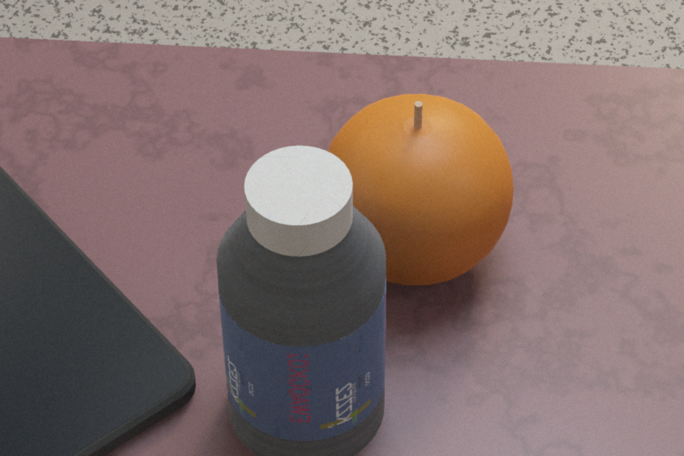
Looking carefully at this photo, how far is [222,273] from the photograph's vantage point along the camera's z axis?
59.0cm

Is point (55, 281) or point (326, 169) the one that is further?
point (55, 281)

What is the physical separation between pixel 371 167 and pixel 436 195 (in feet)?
0.07

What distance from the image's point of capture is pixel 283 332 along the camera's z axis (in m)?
0.58

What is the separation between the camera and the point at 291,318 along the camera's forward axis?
1.899ft

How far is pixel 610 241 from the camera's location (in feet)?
2.27

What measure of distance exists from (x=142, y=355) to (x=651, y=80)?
0.22 meters

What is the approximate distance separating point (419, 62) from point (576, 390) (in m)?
0.16

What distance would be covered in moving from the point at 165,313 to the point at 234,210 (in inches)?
1.95

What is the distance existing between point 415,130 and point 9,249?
0.14 meters

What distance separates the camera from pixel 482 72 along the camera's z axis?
747 millimetres

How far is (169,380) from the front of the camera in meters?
0.65

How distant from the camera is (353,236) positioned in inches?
22.88

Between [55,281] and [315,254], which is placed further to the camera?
[55,281]

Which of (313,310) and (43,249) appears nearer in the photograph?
(313,310)

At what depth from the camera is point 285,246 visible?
0.57 metres

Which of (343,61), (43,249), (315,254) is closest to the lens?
(315,254)

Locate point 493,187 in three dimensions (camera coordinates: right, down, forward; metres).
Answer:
(0.048, -0.013, 0.649)

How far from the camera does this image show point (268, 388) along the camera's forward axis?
60.5cm

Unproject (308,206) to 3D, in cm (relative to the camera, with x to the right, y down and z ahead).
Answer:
(-0.9, -0.6, 56.7)

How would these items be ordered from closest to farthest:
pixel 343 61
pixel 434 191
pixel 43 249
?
1. pixel 434 191
2. pixel 43 249
3. pixel 343 61

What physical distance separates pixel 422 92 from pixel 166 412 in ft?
0.55

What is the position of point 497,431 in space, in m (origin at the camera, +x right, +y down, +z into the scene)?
(0.048, 0.063, 0.641)
